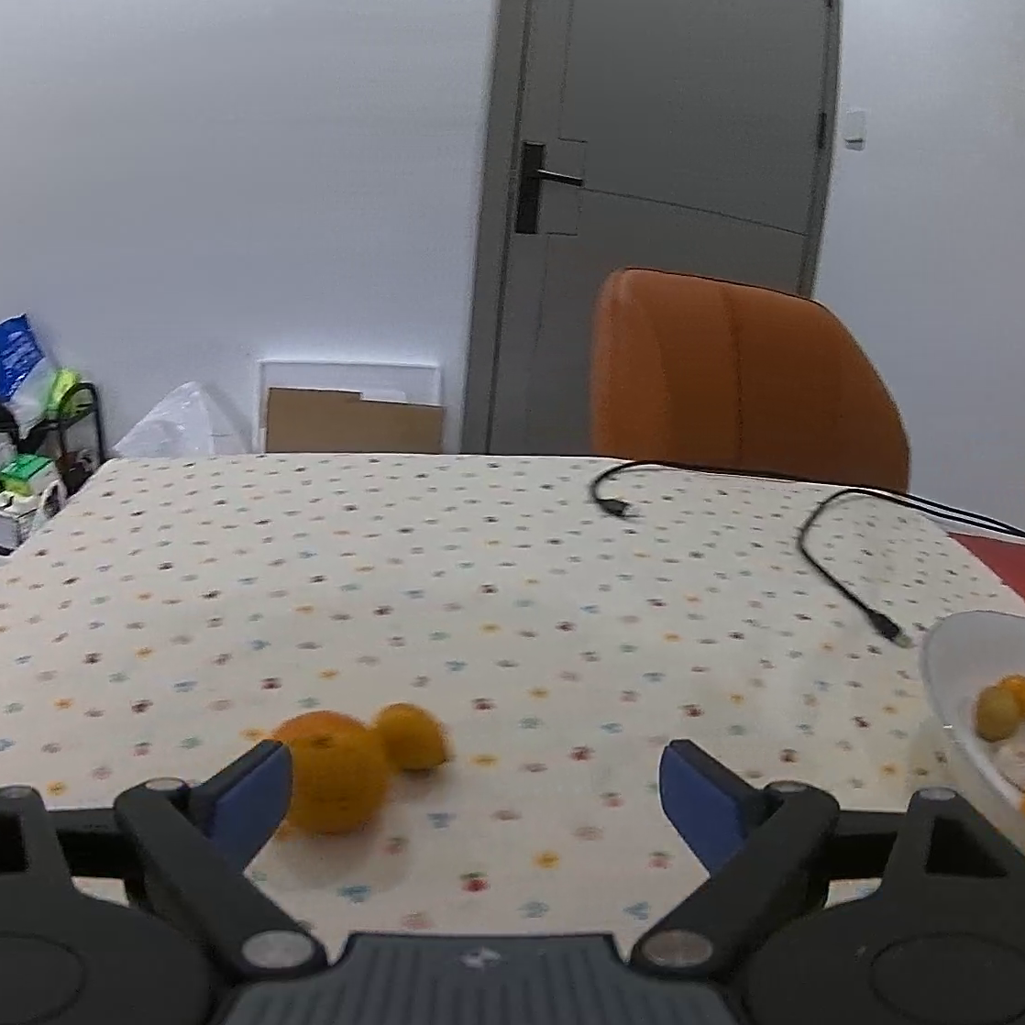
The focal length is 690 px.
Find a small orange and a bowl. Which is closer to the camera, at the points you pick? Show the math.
Small orange: pixel (413, 735), depth ≈ 23.0 cm
Bowl: pixel (968, 653), depth ≈ 28.4 cm
Compare the depths: 23.0 < 28.4
Closer: small orange
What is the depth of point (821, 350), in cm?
69.0
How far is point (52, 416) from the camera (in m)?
1.41
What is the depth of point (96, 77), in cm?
113.9
